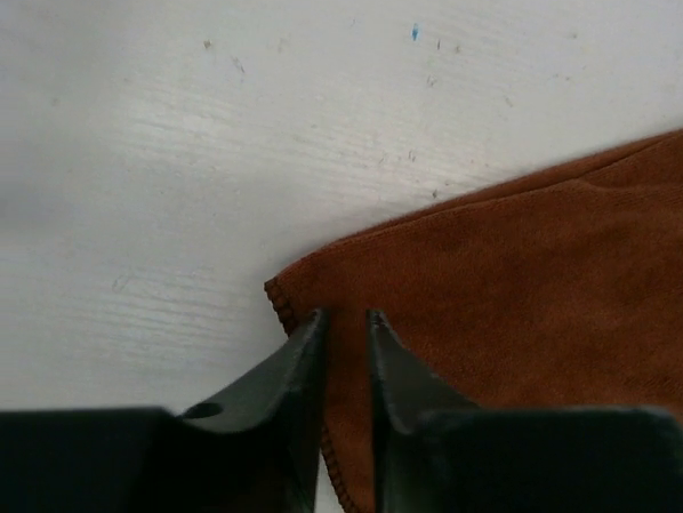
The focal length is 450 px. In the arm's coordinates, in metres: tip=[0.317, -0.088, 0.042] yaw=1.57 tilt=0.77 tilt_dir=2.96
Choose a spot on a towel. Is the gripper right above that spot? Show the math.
Towel: at (548, 273)
Spot straight below the gripper: (340, 301)
Gap right in the picture ≈ 0.086 m
Gap up in the picture ≈ 0.008 m
Picture right, in the arm's axes = (cos(yaw), sin(yaw)) = (cos(1.57), sin(1.57)) = (0.001, 1.000)
Picture up, in the arm's axes = (-sin(yaw), cos(yaw)) = (-1.000, 0.001)
Move = gap right × picture right + gap up × picture up = 0.086 × (0.001, 1.000) + 0.008 × (-1.000, 0.001) = (-0.008, 0.086) m
Target = tip + move = (0.317, -0.088) + (-0.008, 0.086) = (0.309, -0.002) m
Length of the move = √((-0.008)² + 0.086²) = 0.086 m
Lined up (within 0.02 m)? 0.086 ≥ 0.02, so no
